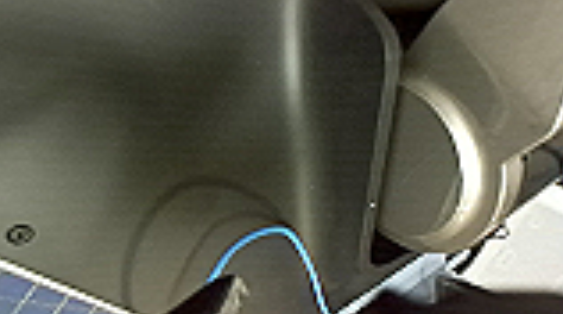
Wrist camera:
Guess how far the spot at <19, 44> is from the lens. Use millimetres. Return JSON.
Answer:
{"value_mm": 115}
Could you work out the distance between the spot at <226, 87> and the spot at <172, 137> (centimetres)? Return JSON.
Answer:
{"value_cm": 3.7}
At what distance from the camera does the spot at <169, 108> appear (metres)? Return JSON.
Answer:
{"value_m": 0.151}
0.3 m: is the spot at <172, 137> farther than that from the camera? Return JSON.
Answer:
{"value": false}
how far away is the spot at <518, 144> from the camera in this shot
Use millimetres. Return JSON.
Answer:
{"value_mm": 142}
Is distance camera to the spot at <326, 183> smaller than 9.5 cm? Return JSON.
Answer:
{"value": false}
